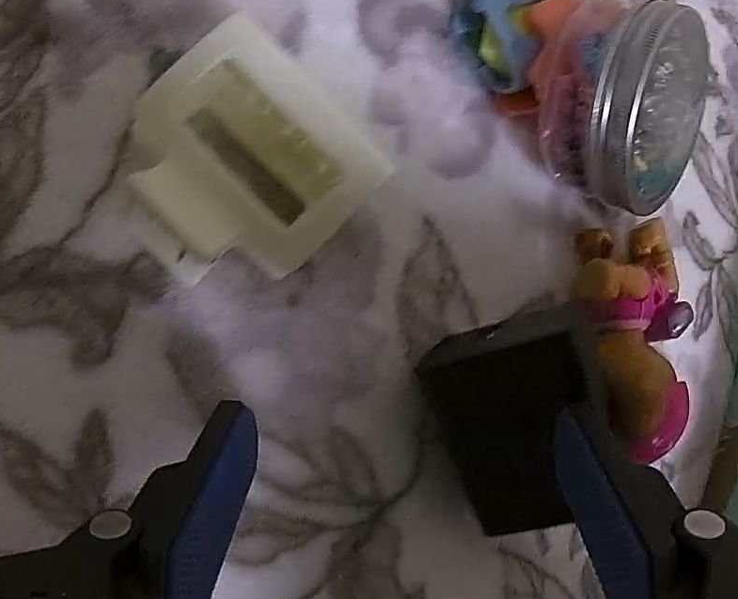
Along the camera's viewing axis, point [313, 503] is 13.8 cm out.
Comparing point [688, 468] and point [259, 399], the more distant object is point [688, 468].
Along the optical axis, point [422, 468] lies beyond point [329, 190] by 3.0 cm.
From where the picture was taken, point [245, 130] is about 12.4 cm away.
